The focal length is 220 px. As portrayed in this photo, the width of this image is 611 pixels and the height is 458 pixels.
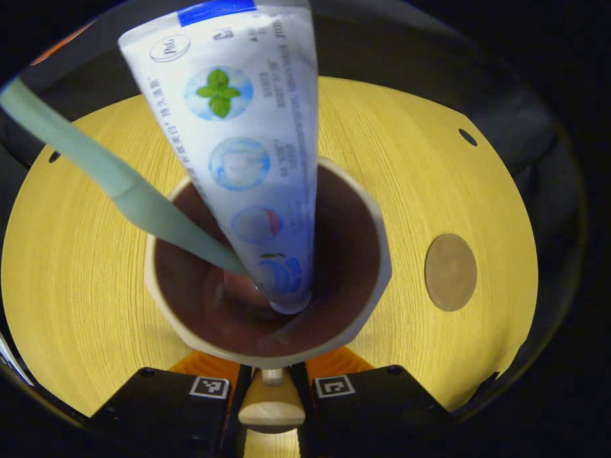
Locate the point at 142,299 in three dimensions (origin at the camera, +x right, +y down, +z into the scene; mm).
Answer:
(-157, 79, 152)

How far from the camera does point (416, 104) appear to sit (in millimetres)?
322

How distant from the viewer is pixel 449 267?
220mm

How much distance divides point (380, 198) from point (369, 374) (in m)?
0.208

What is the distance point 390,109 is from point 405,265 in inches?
12.20

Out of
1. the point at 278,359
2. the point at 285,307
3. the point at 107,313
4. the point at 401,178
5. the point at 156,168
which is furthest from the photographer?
the point at 401,178

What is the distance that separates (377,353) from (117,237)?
31.2 cm

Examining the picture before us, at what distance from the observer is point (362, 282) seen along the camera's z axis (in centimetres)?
8.7

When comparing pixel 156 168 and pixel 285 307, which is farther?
pixel 156 168

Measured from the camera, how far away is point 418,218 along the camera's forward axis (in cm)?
23.5

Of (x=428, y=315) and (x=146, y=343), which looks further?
(x=428, y=315)

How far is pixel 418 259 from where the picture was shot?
0.708 feet

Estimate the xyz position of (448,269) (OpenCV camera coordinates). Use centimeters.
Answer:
(18.2, 5.4, 21.8)

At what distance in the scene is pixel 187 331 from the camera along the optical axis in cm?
6.0

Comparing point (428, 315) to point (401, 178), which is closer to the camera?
point (428, 315)

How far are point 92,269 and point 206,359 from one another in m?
0.208

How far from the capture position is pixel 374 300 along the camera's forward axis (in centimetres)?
7.4

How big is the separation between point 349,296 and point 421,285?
0.166m

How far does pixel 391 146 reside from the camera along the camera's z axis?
27.1 centimetres

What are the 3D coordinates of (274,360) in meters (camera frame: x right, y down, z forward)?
(-0.009, 0.051, 0.060)

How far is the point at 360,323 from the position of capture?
0.069 metres

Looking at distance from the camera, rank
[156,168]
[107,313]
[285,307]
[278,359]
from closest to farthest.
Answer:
[278,359] < [285,307] < [107,313] < [156,168]

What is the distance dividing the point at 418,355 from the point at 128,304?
0.320 metres
